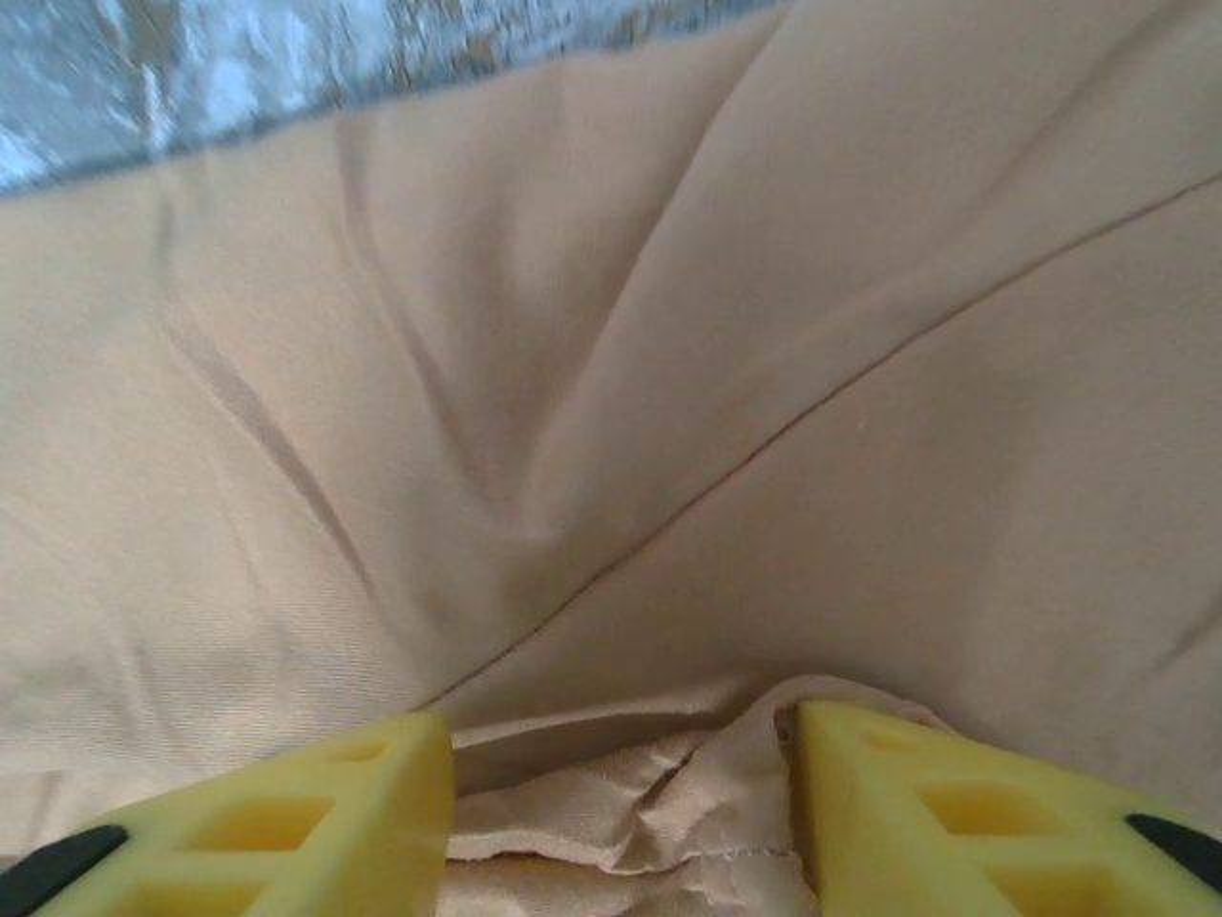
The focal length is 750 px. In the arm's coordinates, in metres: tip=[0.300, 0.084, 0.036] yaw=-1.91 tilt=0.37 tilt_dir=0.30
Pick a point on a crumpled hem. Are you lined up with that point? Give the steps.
Crumpled hem: pixel (611, 822)
Going straight down, the gripper lands at: (650, 675)
Error right in the picture ≈ -0.003 m
Error up in the picture ≈ -0.016 m
Picture right, in the arm's axes = (cos(yaw), sin(yaw)) = (cos(-1.91), sin(-1.91)) = (-0.333, -0.943)
Picture up, in the arm's axes = (-sin(yaw), cos(yaw)) = (0.943, -0.333)
Move = error right × picture right + error up × picture up = -0.003 × (-0.333, -0.943) + (-0.016) × (0.943, -0.333) = (-0.014, 0.008) m
New position = tip + move = (0.300, 0.084) + (-0.014, 0.008) = (0.286, 0.092) m
Length of the move = √((-0.014)² + 0.008²) = 0.016 m
Lined up (within 0.02 m)? 0.016 < 0.02, so yes
